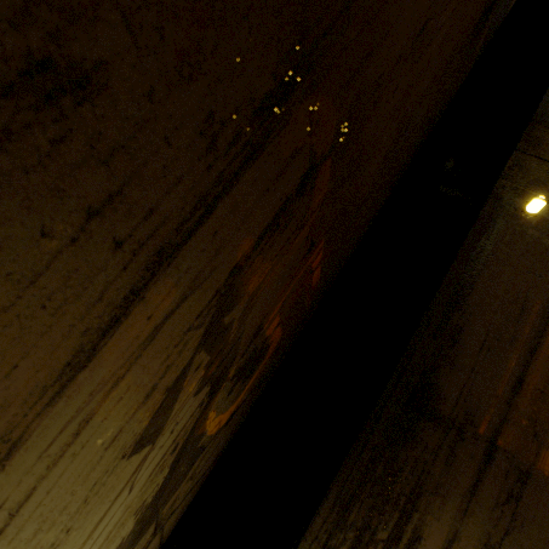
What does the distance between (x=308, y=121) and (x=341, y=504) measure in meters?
1.94

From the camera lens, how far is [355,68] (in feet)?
2.69

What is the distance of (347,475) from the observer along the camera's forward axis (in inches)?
81.4

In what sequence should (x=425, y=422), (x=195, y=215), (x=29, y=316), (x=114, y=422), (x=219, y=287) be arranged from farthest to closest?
(x=425, y=422), (x=219, y=287), (x=114, y=422), (x=195, y=215), (x=29, y=316)

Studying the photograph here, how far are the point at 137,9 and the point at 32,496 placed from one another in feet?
2.20

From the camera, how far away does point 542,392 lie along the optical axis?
7.09 ft

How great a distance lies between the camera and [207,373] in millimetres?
1040

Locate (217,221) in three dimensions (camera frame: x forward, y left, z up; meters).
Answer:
(0.64, 0.10, 0.09)

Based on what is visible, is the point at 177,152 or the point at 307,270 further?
the point at 307,270

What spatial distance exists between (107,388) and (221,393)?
0.71 metres

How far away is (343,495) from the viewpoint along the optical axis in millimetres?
2037

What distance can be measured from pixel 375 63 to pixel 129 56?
0.76m

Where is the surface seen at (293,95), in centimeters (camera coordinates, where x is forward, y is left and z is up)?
(64, -3, 30)

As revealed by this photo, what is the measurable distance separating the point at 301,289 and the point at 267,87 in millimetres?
1038

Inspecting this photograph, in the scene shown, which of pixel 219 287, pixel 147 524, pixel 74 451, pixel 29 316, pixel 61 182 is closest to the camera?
pixel 61 182

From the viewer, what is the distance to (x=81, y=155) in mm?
341

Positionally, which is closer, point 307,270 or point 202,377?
point 202,377

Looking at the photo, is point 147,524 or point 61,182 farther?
point 147,524

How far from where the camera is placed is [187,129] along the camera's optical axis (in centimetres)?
45

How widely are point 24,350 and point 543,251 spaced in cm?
279

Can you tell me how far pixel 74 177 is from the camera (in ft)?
1.14

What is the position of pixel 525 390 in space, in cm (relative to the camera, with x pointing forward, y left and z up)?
(217, -131, -60)

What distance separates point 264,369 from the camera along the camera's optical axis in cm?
175
